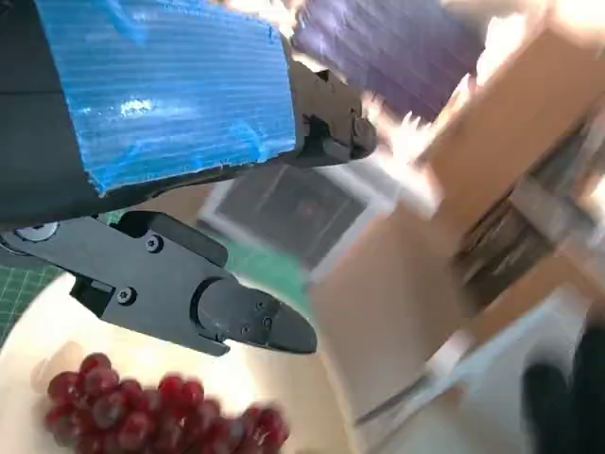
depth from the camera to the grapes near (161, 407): 23.6 cm
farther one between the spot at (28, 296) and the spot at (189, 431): The spot at (28, 296)
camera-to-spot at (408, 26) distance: 123.9 cm
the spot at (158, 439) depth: 22.2 cm
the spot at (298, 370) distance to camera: 33.1 cm
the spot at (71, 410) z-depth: 22.6 cm
